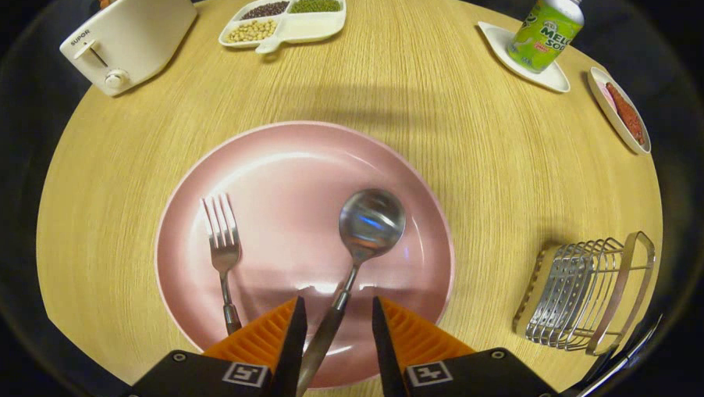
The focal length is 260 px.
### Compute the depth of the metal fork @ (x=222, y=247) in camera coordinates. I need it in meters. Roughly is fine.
I'd say 0.17 m.

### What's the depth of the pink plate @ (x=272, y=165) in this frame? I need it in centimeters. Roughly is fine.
It's roughly 18 cm from the lens.

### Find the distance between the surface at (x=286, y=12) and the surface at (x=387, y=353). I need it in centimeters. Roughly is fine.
I get 40 cm.

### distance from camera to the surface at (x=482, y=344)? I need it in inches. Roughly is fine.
I'd say 6 in.

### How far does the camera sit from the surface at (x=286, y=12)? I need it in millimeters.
The camera is 240 mm from the surface at (x=286, y=12).

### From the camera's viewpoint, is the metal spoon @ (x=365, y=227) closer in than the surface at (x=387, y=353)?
no

